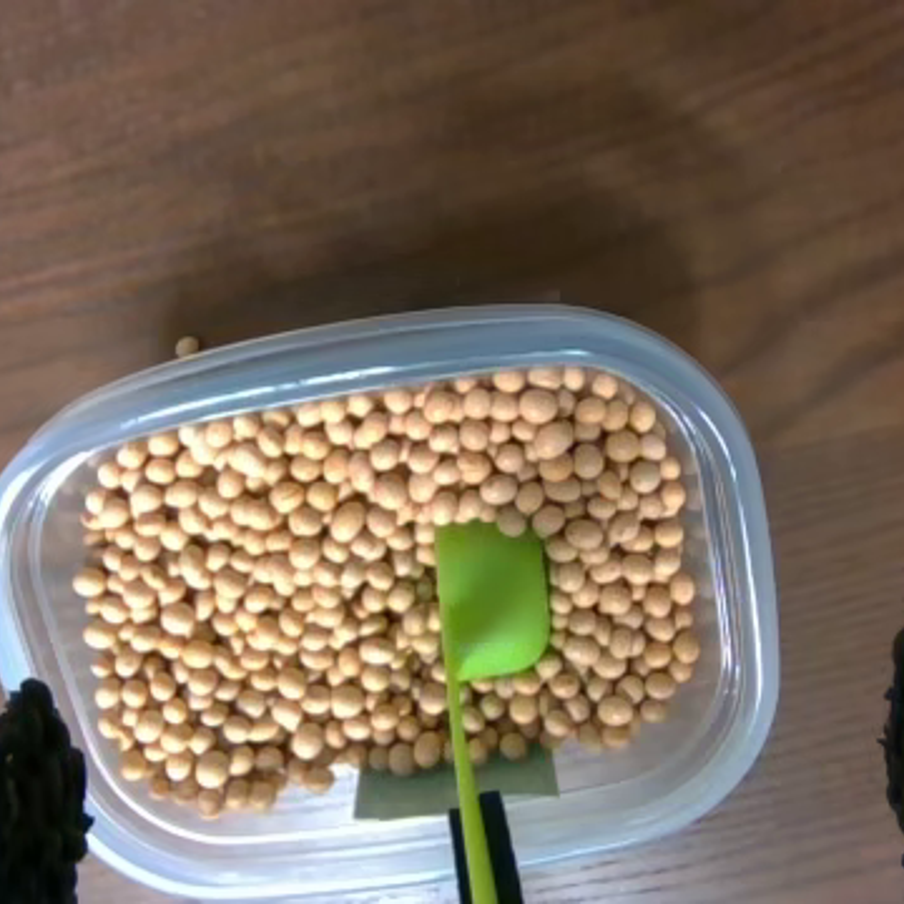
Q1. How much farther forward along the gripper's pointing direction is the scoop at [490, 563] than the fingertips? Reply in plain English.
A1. 7.8cm forward.

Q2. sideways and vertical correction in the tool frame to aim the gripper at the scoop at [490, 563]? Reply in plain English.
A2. Shift 0.8cm right and 2.4cm down.

